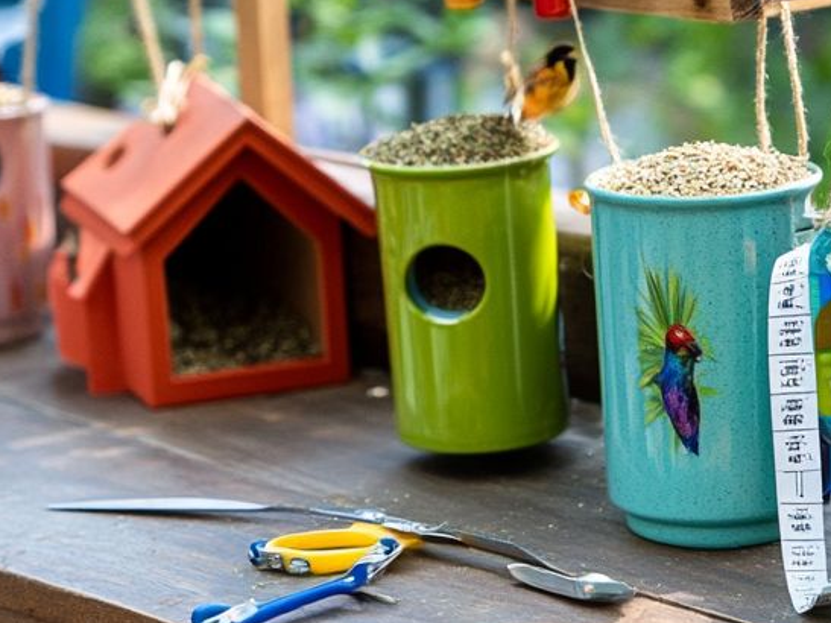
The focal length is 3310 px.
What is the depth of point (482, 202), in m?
1.312
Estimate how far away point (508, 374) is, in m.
1.322
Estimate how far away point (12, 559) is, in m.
1.272
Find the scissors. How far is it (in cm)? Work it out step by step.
Pixel: (357, 544)
Edges: (49, 505), (632, 588)
Size in pixels = sqrt((632 - 49)^2 + (588 - 505)^2) = 589 px
Actual size: about 22.0 cm
Distance = focal length * actual size / size in pixels = 3310 * 22.0 / 589 = 123.6 cm
